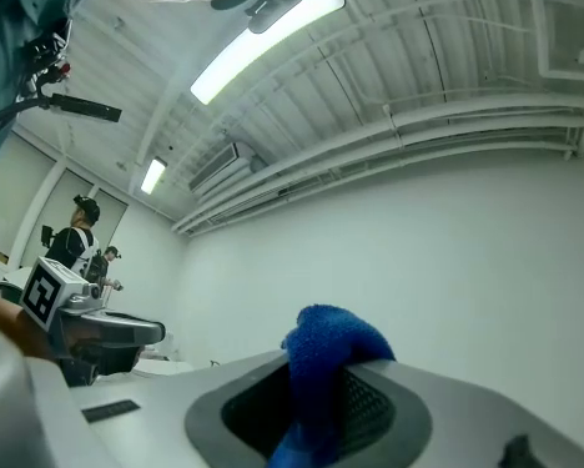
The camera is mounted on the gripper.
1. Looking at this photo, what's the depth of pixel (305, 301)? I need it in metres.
1.462 m
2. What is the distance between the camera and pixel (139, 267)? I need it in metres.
3.307 m
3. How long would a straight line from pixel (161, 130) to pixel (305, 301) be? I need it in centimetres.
253.6 cm
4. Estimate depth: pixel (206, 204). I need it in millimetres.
2824 mm
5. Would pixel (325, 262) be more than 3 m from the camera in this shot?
no
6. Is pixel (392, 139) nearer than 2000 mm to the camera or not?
yes
